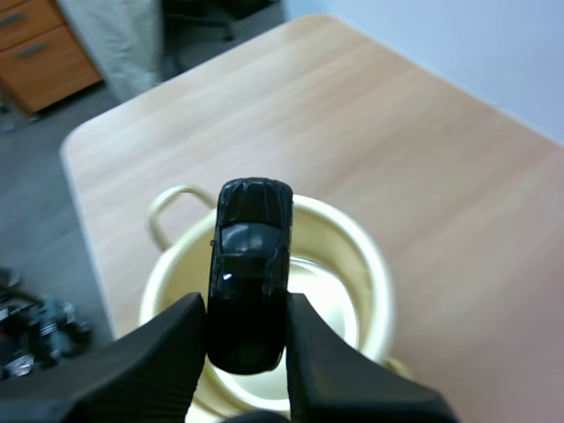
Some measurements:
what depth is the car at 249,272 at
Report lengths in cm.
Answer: 11.1 cm
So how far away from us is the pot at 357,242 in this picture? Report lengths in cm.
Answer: 23.7 cm
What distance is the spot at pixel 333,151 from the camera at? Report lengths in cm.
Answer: 37.2 cm
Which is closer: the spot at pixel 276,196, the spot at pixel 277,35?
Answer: the spot at pixel 276,196
